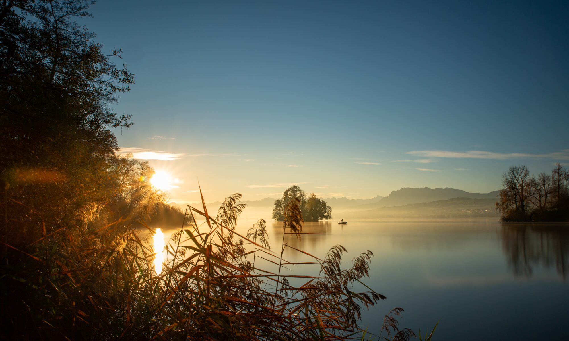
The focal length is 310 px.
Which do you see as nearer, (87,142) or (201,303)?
(201,303)

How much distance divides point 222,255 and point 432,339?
7328mm

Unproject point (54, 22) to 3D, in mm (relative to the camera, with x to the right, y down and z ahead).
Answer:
(-6059, -3911, 8109)

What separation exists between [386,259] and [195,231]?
16898 mm

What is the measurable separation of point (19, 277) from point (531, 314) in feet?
38.5

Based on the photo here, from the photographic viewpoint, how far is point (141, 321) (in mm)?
1782

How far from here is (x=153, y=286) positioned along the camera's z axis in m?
2.16

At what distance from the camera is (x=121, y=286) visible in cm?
218

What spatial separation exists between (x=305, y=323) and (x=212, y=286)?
2.06 ft

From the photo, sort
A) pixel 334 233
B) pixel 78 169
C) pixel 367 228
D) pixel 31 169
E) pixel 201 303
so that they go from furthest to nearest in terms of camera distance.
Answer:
pixel 367 228 > pixel 334 233 > pixel 78 169 > pixel 31 169 > pixel 201 303

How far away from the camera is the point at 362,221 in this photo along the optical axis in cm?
7912

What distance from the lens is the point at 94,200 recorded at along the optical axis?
8141 mm

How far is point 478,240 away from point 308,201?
114 feet

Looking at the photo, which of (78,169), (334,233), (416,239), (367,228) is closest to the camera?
(78,169)

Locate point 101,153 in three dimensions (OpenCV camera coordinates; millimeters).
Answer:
(-5819, -547, 9797)

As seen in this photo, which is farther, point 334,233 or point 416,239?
point 334,233

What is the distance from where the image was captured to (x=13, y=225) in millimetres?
4562

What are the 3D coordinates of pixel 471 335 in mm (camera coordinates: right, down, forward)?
(4492, 3960, 7391)

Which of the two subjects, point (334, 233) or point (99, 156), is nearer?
point (99, 156)

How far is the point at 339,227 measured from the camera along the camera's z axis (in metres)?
47.9

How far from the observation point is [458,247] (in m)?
22.2

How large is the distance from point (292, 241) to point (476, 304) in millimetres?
17497

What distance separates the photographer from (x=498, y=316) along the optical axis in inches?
342
